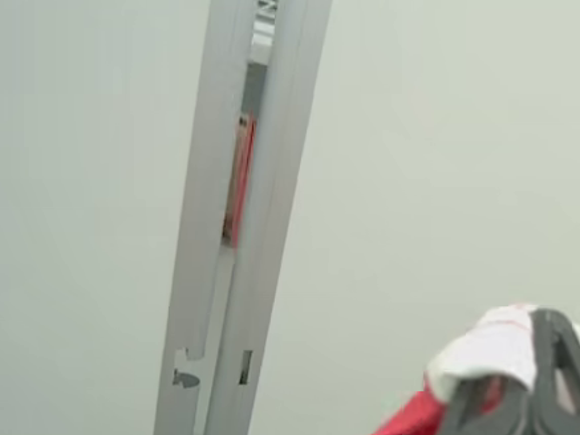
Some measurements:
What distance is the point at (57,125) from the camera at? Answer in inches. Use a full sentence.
The z-distance from the camera to the point at (57,125) is 20.8 inches.
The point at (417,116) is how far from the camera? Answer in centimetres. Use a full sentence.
The point at (417,116) has a depth from the camera of 59.3 centimetres.
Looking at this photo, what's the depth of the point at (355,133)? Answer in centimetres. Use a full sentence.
Looking through the camera, the point at (355,133) is about 58.4 centimetres away.
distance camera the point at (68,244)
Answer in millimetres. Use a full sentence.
In camera coordinates, the point at (68,244) has a depth of 552 millimetres.
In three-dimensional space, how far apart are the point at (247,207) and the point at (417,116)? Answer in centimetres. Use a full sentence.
From the point at (247,207) to the point at (417,116) it is 16.7 centimetres.
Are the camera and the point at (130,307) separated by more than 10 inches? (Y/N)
Y
